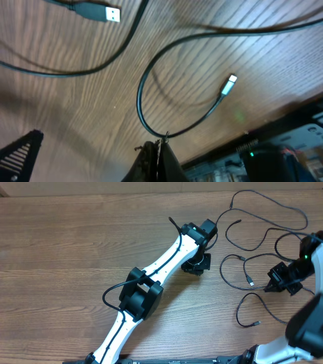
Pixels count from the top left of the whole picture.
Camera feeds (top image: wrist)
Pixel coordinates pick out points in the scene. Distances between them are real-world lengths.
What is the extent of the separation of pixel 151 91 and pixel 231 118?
141mm

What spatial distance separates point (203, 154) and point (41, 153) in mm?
420

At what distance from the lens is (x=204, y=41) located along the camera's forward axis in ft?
0.56

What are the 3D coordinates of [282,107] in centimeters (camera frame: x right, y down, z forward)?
(18.1, 2.6, 24.0)

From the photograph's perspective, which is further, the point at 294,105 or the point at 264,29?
the point at 294,105

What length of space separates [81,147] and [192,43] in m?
0.36

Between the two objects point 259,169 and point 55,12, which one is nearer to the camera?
point 55,12

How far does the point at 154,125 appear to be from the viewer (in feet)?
0.97

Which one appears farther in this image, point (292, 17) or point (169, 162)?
point (292, 17)

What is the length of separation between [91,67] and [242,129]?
0.27 meters

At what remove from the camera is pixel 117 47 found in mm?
183

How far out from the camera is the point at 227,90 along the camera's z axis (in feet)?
0.71

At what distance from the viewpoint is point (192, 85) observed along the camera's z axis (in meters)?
0.22

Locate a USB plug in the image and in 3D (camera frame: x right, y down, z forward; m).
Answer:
(108, 14), at (-0.048, -0.071, 0.152)

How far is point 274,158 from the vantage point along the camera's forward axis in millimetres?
259

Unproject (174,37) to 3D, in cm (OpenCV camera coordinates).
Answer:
(1.6, -5.5, 17.1)

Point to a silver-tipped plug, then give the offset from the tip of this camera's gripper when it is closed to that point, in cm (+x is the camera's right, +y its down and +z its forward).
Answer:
(229, 83), offset (8.9, -4.3, 11.3)

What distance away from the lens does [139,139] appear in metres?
0.34

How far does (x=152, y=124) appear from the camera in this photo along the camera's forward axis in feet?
0.96
